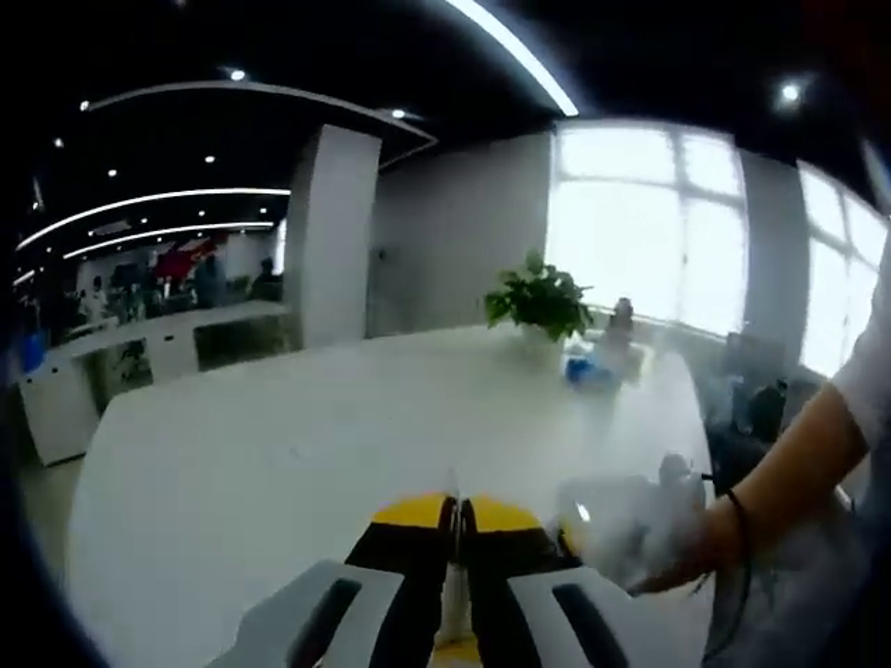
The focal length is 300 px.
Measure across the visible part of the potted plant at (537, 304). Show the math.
Actual span ≈ 33.8 cm
Edges: (500, 279), (577, 332)
Span in pixels = √((577 − 500)² + (332 − 279)²) = 93 px
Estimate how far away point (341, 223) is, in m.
2.36
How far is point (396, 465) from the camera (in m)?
0.41
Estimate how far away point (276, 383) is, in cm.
64.5
